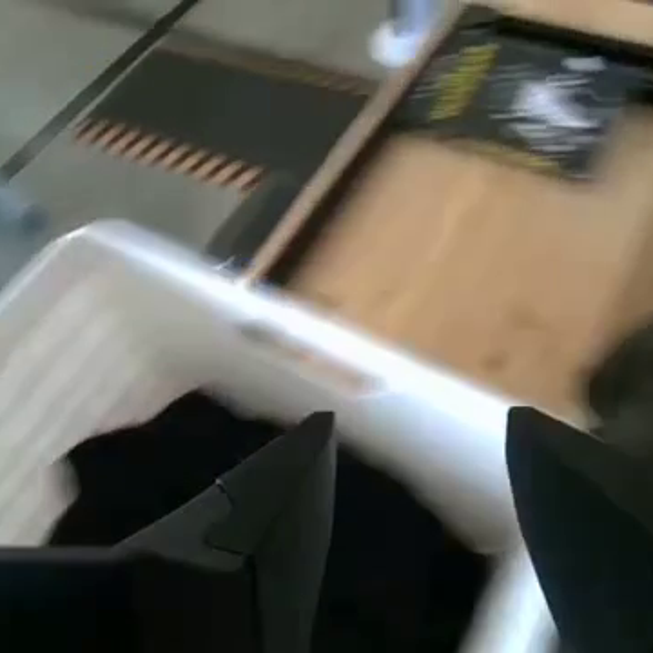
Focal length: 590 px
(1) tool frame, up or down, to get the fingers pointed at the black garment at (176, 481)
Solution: Down.
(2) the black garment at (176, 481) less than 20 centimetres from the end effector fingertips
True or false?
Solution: False.
